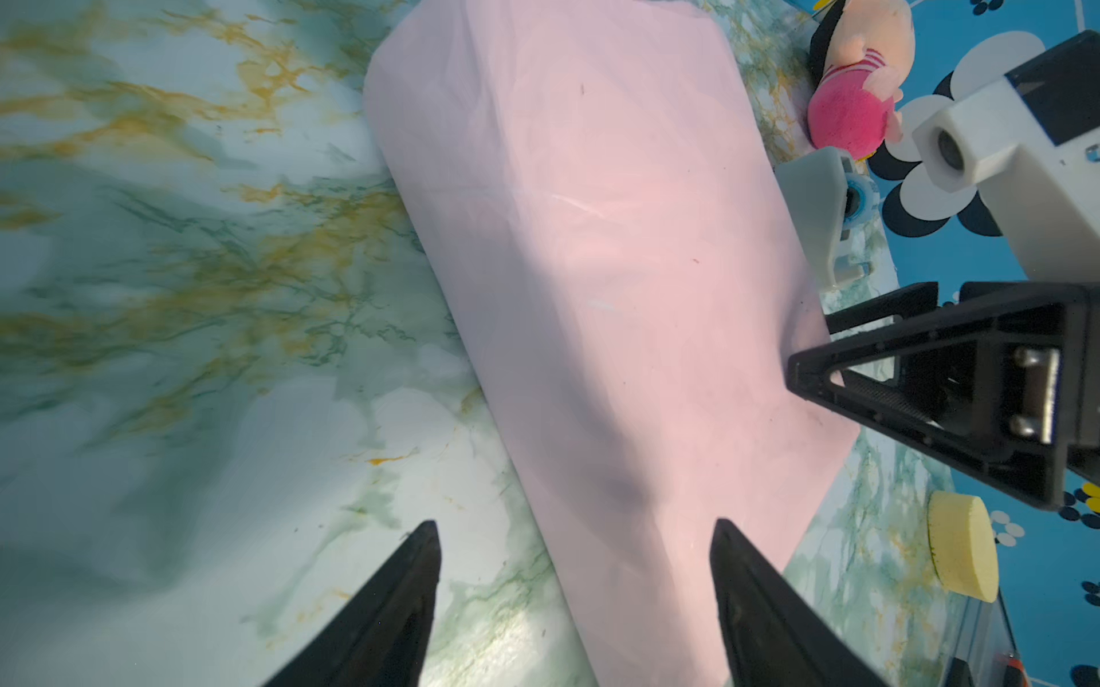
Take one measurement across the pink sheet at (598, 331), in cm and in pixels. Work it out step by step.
Actual size ≈ 15.7 cm
Edges: (480, 380), (800, 249)
Size in the image = √((800 − 480)² + (380 − 249)²) = 346 px
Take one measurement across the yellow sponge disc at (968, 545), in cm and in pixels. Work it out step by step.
Actual size ≈ 7.4 cm
Edges: (931, 552), (994, 541)
Size in the image = √((994 − 931)² + (552 − 541)²) = 64 px
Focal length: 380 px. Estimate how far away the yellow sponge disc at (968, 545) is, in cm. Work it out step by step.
Depth = focal length × actual size / size in the image = 380 × 7.4 / 64 = 43.9 cm
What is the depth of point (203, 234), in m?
0.121
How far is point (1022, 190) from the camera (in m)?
0.143
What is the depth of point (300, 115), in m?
0.142
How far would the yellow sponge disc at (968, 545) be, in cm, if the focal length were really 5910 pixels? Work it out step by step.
Depth = focal length × actual size / size in the image = 5910 × 7.4 / 64 = 683.3 cm
